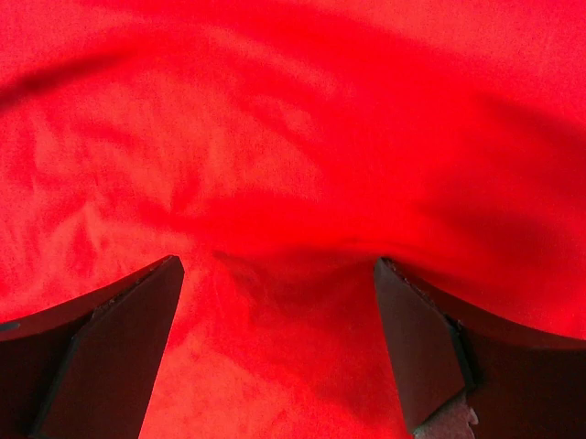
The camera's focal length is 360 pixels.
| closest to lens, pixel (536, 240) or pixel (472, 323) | Pixel (472, 323). |
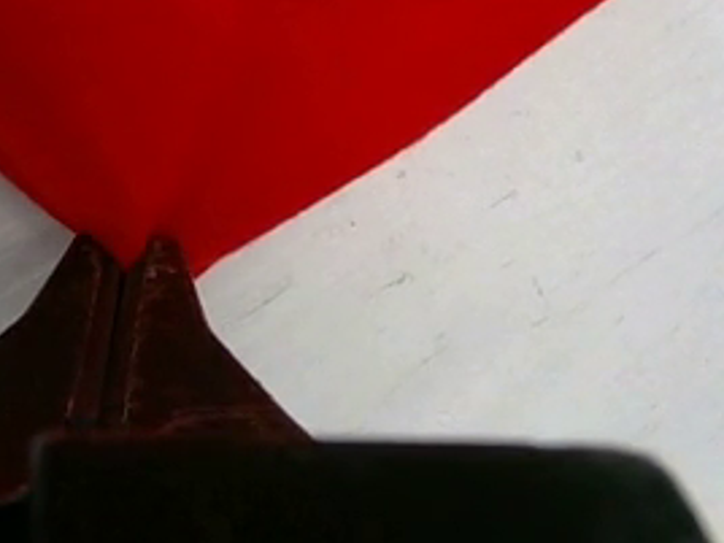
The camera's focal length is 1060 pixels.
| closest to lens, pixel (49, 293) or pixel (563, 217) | Pixel (49, 293). |
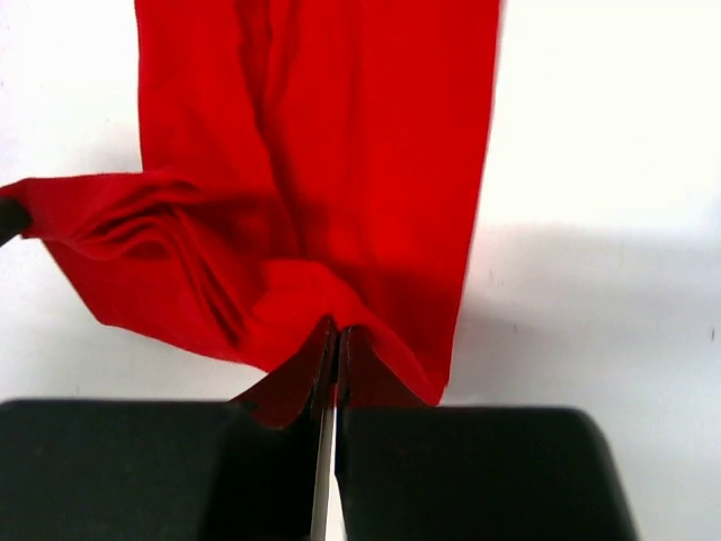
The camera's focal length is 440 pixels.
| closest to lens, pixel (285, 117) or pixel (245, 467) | Pixel (245, 467). |
